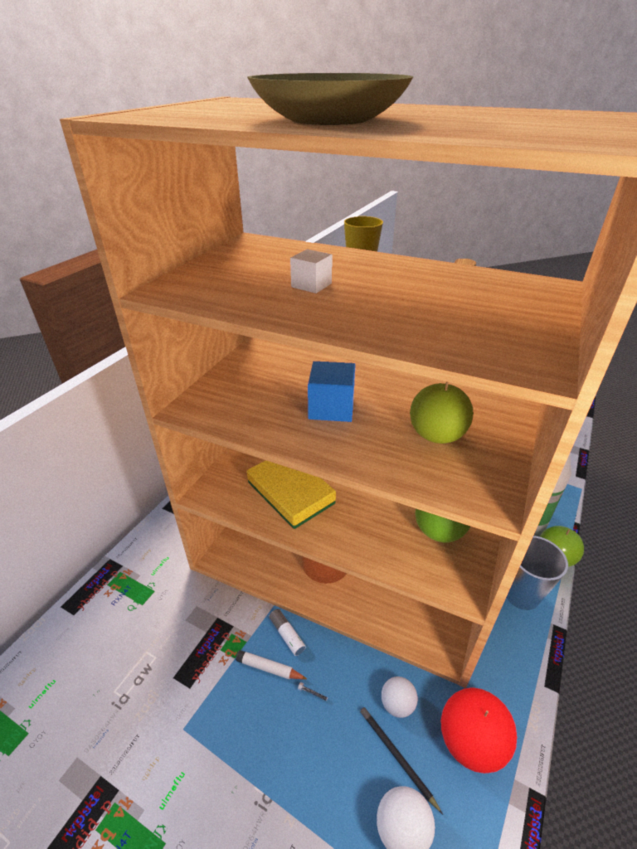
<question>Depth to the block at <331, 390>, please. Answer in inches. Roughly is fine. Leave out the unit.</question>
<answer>20</answer>
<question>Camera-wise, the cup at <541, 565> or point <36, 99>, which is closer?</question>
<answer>cup at <541, 565></answer>
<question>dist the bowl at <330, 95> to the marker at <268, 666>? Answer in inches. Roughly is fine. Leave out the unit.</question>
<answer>24</answer>
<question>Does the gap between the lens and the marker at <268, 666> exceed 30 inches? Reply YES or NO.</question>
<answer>NO</answer>
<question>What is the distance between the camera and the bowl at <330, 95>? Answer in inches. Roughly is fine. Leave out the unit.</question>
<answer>12</answer>
